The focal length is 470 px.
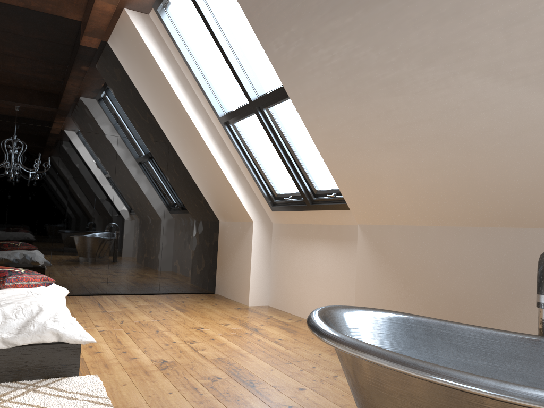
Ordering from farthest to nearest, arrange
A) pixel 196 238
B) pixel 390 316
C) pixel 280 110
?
pixel 196 238, pixel 280 110, pixel 390 316

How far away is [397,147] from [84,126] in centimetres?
423

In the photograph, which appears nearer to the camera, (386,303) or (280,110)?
(386,303)

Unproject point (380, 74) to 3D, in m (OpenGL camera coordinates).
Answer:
(0.64, 0.76, -2.77)

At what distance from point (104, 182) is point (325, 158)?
3.35 meters

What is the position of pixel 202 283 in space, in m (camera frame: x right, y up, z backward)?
(-0.95, -1.10, -6.47)

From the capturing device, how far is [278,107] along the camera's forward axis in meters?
4.33

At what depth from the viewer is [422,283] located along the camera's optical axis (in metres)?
3.23

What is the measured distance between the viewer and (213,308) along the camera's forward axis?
5.32 m

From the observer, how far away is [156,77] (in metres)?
5.39

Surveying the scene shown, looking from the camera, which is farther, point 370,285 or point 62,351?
point 370,285

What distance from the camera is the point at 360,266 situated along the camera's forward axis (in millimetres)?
3824

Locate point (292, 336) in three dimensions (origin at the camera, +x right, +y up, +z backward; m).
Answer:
(0.18, -1.16, -4.13)

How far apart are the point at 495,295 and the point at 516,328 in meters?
0.21

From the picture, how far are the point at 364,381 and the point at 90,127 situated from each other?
5197 mm

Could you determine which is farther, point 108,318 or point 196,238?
point 196,238

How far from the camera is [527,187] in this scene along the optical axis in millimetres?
2438

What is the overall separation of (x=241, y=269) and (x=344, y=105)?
3172 mm

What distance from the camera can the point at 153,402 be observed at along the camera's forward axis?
2409 millimetres

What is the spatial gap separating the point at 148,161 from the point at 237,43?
249cm

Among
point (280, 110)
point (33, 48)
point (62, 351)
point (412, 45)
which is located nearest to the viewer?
point (412, 45)

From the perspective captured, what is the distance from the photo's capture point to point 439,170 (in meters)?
2.85

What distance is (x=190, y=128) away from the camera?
5.48m
